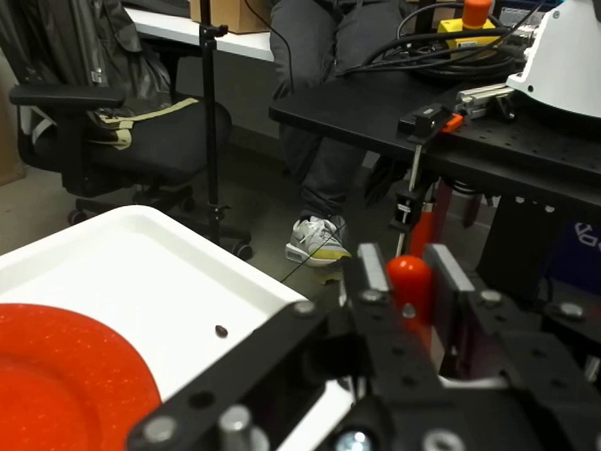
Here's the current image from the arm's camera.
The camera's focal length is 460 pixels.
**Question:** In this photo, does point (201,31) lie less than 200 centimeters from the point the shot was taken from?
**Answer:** Yep

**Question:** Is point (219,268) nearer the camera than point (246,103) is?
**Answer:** Yep

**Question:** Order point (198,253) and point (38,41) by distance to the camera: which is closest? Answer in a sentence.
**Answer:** Checking point (198,253) against point (38,41), the one with less depth is point (198,253).

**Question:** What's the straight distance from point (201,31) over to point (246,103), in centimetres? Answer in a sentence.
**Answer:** The 3D distance between point (201,31) and point (246,103) comes to 160 centimeters.

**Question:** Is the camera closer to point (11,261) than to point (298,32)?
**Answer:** Yep

